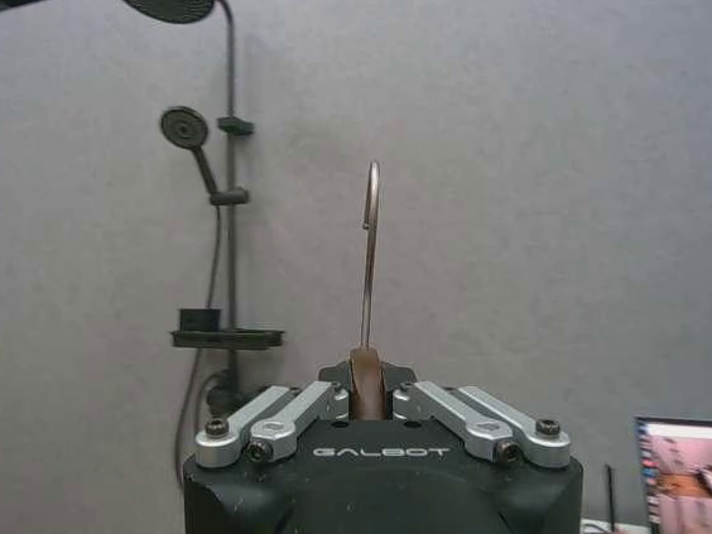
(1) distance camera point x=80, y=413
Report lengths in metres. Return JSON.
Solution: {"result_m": 1.508}
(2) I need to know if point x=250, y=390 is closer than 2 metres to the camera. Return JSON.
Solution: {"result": true}
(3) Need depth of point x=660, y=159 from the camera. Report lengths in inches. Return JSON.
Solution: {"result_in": 41.2}
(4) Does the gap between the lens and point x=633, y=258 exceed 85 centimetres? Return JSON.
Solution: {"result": true}
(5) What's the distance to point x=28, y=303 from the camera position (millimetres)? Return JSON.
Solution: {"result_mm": 1582}
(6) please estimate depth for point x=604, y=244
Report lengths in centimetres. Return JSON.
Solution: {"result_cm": 107.7}
